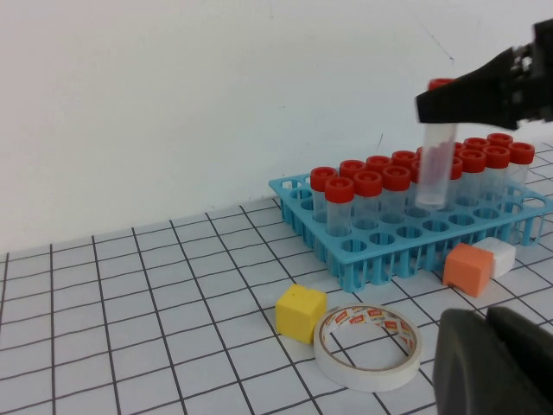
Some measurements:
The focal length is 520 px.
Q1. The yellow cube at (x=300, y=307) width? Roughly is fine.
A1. 4 cm

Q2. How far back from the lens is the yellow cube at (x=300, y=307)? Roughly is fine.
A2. 46 cm

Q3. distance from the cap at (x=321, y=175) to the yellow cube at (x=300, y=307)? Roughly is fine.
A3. 16 cm

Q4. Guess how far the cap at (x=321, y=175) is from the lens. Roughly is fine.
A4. 55 cm

